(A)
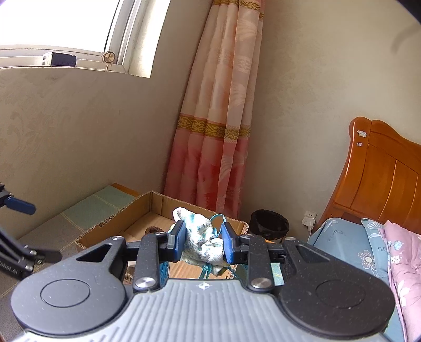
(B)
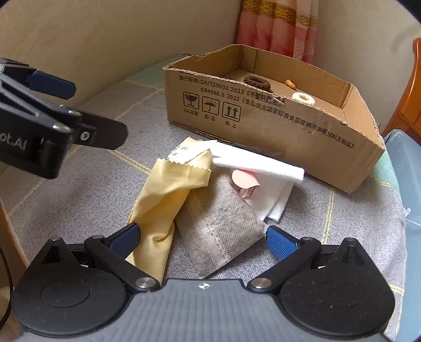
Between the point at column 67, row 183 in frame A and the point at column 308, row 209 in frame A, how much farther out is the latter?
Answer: Approximately 747 mm
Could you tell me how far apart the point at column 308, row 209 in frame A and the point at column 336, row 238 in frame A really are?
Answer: Approximately 437 mm
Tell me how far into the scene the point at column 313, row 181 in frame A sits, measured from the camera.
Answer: Approximately 1109 mm
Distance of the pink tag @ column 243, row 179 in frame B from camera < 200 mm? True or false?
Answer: True
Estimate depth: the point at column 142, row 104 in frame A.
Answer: Approximately 615 mm
